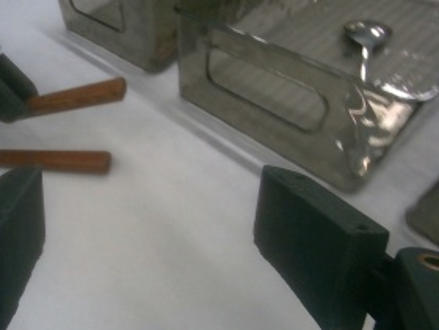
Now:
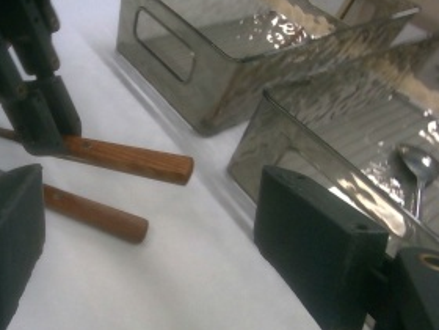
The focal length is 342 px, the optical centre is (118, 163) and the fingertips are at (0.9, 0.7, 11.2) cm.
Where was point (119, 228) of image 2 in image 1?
[86, 166]
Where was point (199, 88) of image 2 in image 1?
[134, 31]
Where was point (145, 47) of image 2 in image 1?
[84, 15]
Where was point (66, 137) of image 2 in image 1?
[26, 100]
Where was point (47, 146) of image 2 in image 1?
[12, 110]
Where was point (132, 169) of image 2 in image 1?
[79, 103]
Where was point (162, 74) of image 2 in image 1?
[103, 32]
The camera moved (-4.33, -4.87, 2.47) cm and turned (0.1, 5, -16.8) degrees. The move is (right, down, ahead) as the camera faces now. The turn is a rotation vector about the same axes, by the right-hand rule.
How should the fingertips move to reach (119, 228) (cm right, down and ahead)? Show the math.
In image 1: (86, 166)
Lens distortion: small
Corrected for the turn = (86, 166) rotated by (-0.1, -5, 16.8) degrees = (56, 153)
Disparity in y = 153 − 228 = -75 px
Pixels from centre = 153 − 163 = -10 px
Depth = (focal length × move down − pixels from centre × move ahead) / disparity = (342 × (-4.87) − (-10) × 2.47) / (-75) = (-1665.54 − (-24.7)) / (-75) = -1640.84 / (-75) = 21.9 cm
Right of the camera = (x − centre x) × depth / focal length = (119 − 118) × 21.9 / 342 = 0.1 cm
Down from the camera = (y − centre y) × depth / focal length = (228 − 163) × 21.9 / 342 = 4.2 cm
From the fingertips = (right, down, depth) − fingertips = (0.1, 4.2, 21.9) − (0.9, 0.7, 11.2) = (-0.8, 3.5, 10.7) cm
If I closed now, would that point be between the fingertips? no
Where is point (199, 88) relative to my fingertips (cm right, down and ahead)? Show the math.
In image 1: (134, 31)
Lens distortion: small
Corrected for the turn = (134, 31) rotated by (-0.1, -5, 16.8) degrees = (142, 38)
Disparity in x = 142 − 199 = -57 px
Pixels from centre = 142 − 118 = 24 px
Depth = (focal length × move right − pixels from centre × move ahead) / disparity = (342 × (-4.33) − 24 × 2.47) / (-57) = (-1480.86 − 59.28) / (-57) = -1540.14 / (-57) = 27.0 cm
Right of the camera = (x − centre x) × depth / focal length = (199 − 118) × 27.0 / 342 = 6.4 cm
Down from the camera = (y − centre y) × depth / focal length = (88 − 163) × 27.0 / 342 = -5.9 cm
From the fingertips = (right, down, depth) − fingertips = (6.4, -5.9, 27.0) − (0.9, 0.7, 11.2) = (5.5, -6.6, 15.8) cm
If I closed now, would that point be between the fingertips? no
